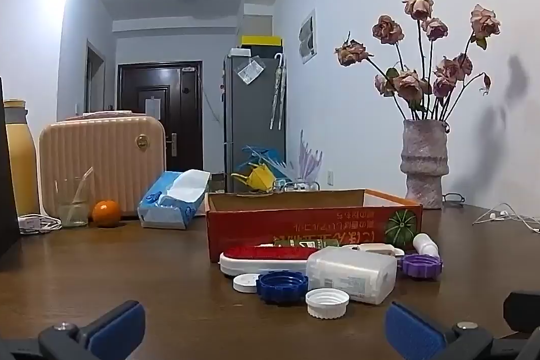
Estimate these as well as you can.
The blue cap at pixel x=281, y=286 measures 51mm across.
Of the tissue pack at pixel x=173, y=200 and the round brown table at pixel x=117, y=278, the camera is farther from the tissue pack.
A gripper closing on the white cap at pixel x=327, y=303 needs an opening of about 39mm.
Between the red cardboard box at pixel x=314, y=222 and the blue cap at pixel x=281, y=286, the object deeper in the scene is the red cardboard box.
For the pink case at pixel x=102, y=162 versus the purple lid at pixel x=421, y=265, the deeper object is the pink case.
